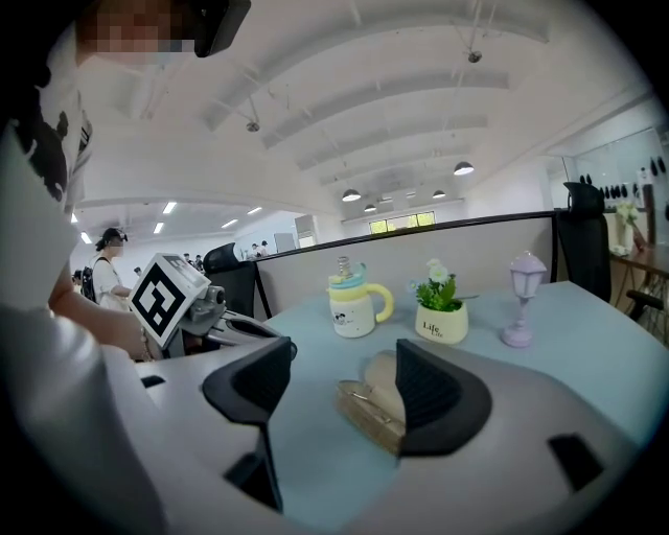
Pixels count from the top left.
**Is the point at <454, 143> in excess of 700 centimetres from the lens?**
No.

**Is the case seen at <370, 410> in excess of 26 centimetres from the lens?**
No.

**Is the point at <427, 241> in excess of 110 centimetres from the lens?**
No.

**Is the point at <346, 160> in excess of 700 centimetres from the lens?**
No.

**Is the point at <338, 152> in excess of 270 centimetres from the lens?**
Yes.

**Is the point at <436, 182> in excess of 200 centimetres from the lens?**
Yes.

